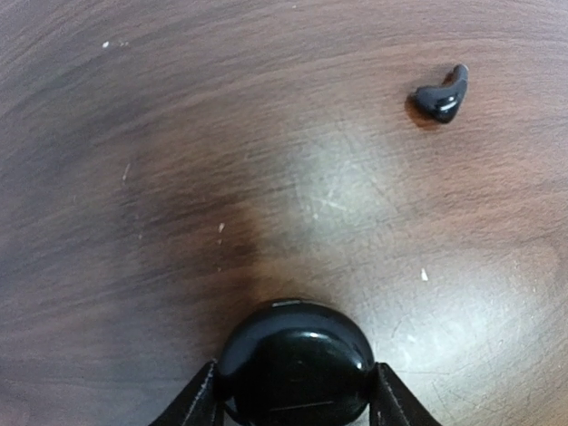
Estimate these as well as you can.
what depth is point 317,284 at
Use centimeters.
9.7 centimeters
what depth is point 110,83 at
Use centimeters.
9.7 centimeters
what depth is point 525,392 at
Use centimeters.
9.8 centimeters
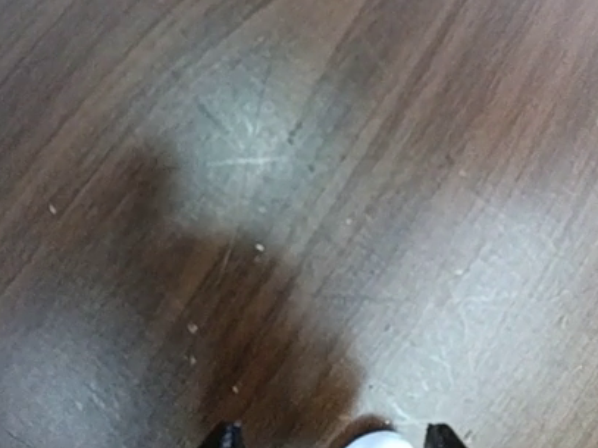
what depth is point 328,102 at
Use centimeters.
12.1 centimeters
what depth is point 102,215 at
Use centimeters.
11.4 centimeters
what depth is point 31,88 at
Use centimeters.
11.2 centimeters
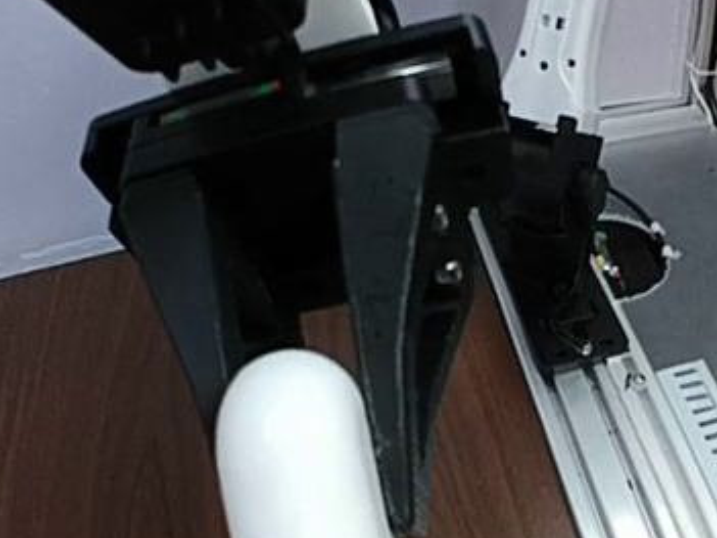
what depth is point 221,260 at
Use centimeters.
13.7 centimeters
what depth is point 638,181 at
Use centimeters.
59.9 centimeters
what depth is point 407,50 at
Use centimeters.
14.4 centimeters
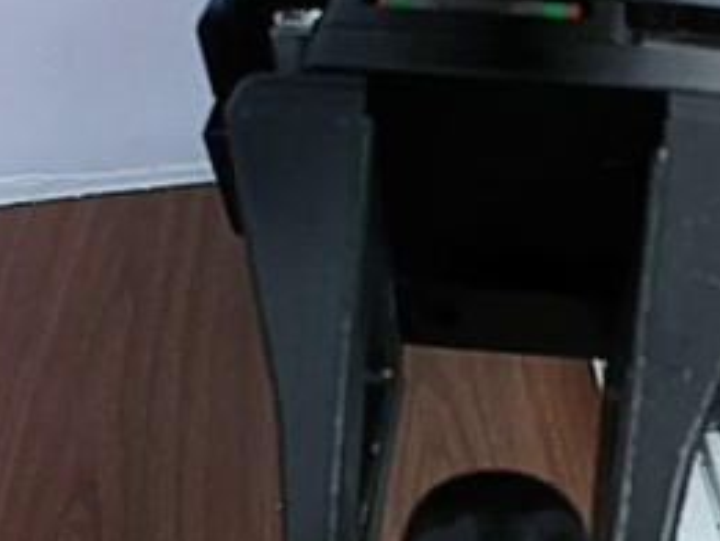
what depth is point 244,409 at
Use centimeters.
50.0 centimeters
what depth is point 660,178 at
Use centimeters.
11.4 centimeters
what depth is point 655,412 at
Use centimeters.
10.4 centimeters
